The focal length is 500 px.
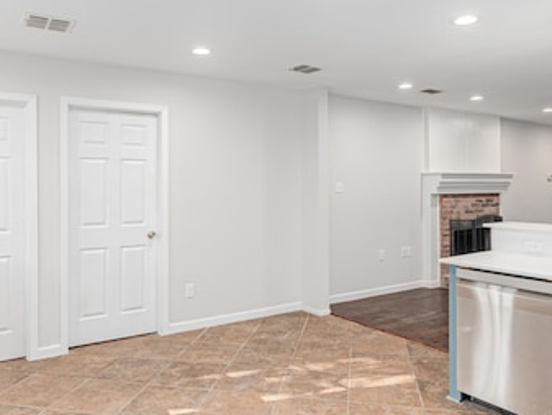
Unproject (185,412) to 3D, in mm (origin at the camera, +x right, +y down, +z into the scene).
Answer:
(-537, 1208, 2951)

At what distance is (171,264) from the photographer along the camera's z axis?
4476mm

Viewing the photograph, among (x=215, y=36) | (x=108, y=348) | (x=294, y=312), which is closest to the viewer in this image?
(x=215, y=36)

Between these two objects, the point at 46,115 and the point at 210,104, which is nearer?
the point at 46,115

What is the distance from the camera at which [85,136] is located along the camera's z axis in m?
4.09

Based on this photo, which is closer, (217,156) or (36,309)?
(36,309)

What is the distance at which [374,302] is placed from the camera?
5.77m

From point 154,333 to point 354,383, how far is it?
76.6 inches

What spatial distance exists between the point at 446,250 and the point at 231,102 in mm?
3631

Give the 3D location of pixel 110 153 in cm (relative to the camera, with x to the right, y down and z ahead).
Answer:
(-142, -47, 422)

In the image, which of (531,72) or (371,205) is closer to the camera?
(531,72)

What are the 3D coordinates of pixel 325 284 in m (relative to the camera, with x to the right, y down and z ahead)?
(0.49, 0.78, 5.14)

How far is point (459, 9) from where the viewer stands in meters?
2.98

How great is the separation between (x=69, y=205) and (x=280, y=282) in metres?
2.26

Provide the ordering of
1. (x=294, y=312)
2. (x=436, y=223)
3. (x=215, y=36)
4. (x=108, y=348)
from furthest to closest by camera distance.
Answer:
(x=436, y=223), (x=294, y=312), (x=108, y=348), (x=215, y=36)

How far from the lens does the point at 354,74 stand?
4621 mm

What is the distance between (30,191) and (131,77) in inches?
50.0

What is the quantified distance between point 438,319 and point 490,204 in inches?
114

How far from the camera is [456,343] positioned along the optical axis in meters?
3.13

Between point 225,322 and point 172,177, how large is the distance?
1474 mm

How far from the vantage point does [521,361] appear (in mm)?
2790

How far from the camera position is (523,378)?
279 centimetres

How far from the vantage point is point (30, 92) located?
3.76 metres
